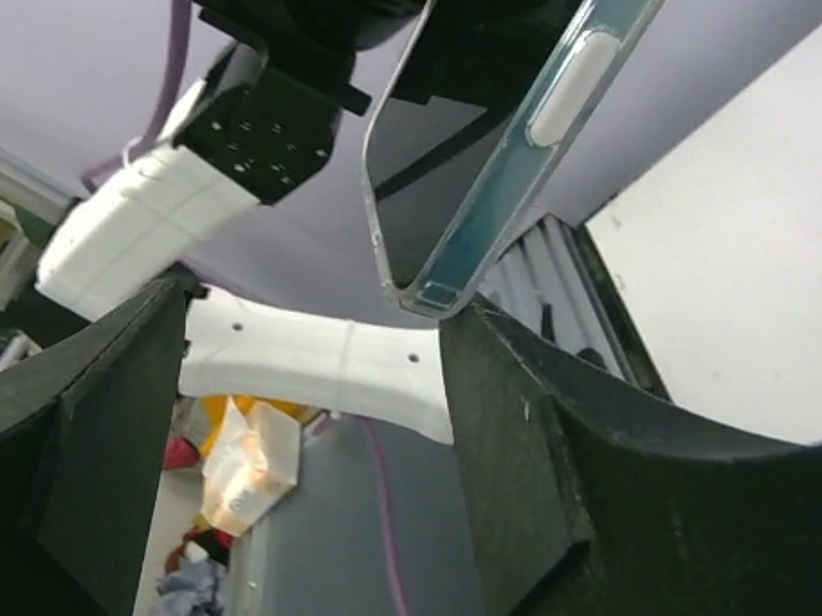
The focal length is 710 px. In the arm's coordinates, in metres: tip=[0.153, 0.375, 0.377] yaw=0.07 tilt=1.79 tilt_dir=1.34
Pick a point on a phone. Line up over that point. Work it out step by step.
Phone: at (532, 22)
Going straight down, the gripper lands: below the picture
Error right in the picture ≈ 0.069 m
Error up in the picture ≈ 0.001 m
Picture right, in the arm's axes = (cos(yaw), sin(yaw)) = (cos(0.07), sin(0.07)) = (0.998, 0.070)
Picture up, in the arm's axes = (-sin(yaw), cos(yaw)) = (-0.070, 0.998)
Move = error right × picture right + error up × picture up = 0.069 × (0.998, 0.070) + 0.001 × (-0.070, 0.998) = (0.069, 0.006) m
Goal = tip + move = (0.153, 0.375) + (0.069, 0.006) = (0.222, 0.381) m
Distance to move = √(0.069² + 0.006²) = 0.069 m
Lined up to begin with (within 0.02 m)? 0.069 ≥ 0.02, so no
